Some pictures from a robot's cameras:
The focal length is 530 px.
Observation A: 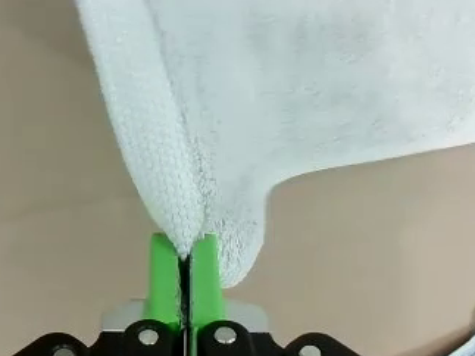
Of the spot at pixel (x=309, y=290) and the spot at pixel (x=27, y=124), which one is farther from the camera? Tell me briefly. The spot at pixel (x=309, y=290).
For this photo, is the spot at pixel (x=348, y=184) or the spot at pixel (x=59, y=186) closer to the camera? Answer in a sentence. The spot at pixel (x=59, y=186) is in front.
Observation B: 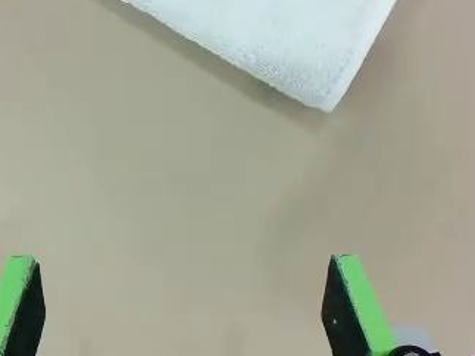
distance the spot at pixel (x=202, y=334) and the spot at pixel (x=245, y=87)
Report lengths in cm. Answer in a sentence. It's about 15.6 centimeters.
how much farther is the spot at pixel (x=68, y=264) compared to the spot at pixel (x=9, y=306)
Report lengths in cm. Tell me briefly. by 20.8 centimeters
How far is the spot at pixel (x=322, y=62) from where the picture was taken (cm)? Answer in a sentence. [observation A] The camera is 26.9 centimeters from the spot at pixel (x=322, y=62).
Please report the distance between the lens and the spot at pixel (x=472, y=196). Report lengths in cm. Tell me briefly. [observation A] Depth: 34.7 centimeters.
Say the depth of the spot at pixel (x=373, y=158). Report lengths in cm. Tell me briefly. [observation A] 30.4 centimeters, roughly.
